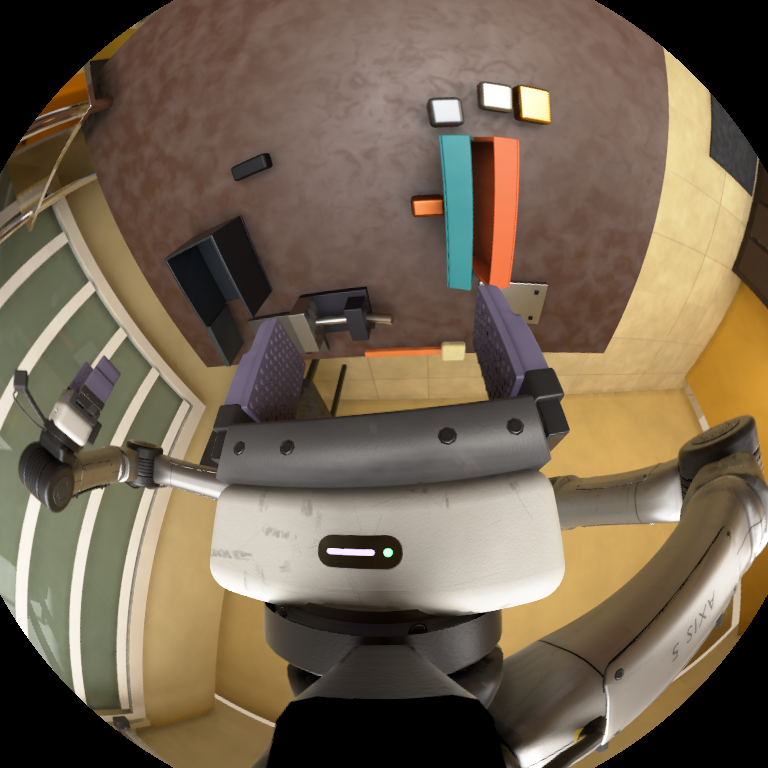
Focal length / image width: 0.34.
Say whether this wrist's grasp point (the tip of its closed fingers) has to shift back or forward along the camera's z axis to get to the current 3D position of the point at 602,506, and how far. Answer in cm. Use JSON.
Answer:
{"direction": "forward", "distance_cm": 9.1}

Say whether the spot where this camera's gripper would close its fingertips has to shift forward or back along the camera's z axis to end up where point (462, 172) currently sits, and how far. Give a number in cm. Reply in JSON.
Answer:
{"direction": "forward", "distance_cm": 7.8}

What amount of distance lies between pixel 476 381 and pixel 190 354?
184.9 centimetres

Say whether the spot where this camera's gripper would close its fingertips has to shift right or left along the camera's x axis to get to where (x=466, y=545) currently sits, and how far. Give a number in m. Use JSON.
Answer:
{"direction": "right", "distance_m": 0.019}

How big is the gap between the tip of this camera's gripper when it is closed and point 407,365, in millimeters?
1666

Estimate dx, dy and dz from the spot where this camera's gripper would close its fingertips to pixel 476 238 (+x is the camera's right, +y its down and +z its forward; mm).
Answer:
(148, -202, 227)

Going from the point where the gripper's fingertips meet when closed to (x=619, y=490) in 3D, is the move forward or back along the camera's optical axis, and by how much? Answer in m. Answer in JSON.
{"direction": "forward", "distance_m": 0.073}

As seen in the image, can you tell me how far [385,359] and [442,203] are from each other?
4.743ft

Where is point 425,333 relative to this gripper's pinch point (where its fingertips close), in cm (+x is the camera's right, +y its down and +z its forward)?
(9.4, -8.4, 44.3)

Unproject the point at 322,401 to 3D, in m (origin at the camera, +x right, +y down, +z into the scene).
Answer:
(-0.324, 0.092, 1.363)

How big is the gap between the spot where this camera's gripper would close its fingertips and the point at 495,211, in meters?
0.235

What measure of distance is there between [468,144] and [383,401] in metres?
1.965

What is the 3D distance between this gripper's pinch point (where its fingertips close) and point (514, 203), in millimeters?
254

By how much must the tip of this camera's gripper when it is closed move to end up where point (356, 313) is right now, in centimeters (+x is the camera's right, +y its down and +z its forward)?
(-4.8, -10.1, 34.1)

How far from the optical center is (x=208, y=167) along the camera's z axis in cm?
28.3

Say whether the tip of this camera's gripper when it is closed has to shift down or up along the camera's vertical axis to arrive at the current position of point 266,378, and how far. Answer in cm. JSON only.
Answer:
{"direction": "down", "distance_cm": 2.6}

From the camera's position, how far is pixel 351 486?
0.203 ft

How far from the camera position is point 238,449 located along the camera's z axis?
70 mm

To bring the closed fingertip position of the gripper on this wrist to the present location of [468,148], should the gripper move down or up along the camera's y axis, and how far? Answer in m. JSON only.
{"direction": "up", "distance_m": 0.211}

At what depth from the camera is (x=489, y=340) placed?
0.331ft
